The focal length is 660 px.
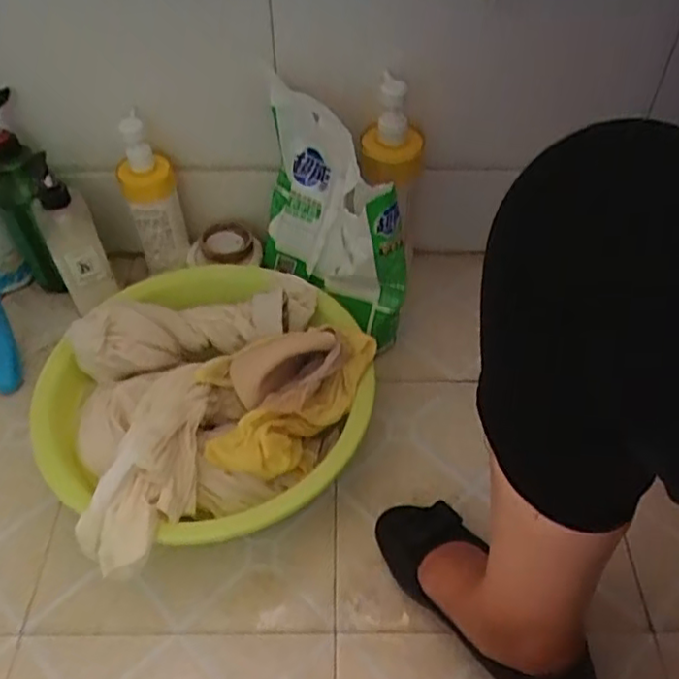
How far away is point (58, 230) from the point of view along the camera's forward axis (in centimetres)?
82.4

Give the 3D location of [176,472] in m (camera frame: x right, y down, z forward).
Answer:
(-0.150, 0.123, 0.609)

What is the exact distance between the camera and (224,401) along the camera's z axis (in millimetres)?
693

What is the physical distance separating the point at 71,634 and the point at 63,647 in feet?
0.065

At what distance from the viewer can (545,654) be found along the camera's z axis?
51.2 centimetres

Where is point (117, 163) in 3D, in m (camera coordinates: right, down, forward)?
(-0.269, -0.213, 0.805)

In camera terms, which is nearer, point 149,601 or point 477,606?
point 477,606

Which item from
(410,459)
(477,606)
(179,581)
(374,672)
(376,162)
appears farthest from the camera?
(376,162)

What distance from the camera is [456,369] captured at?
868 millimetres

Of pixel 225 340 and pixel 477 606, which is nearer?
pixel 477 606

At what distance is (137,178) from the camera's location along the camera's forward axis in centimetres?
83.5

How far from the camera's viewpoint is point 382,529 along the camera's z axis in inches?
26.73

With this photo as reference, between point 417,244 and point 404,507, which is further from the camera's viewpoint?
point 417,244

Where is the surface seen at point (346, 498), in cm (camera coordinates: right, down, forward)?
(0.8, 17.4, 72.8)

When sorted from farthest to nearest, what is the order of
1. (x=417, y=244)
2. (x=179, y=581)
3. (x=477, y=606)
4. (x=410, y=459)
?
(x=417, y=244) > (x=410, y=459) > (x=179, y=581) > (x=477, y=606)

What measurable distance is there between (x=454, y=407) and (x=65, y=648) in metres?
0.493

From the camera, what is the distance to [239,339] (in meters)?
0.773

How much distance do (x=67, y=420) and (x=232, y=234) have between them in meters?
0.366

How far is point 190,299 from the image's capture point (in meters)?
0.864

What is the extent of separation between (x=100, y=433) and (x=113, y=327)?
0.378ft

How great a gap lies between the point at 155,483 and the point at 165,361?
0.184 m

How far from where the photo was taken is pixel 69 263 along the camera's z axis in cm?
85.3

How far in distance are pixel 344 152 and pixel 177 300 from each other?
0.315 m
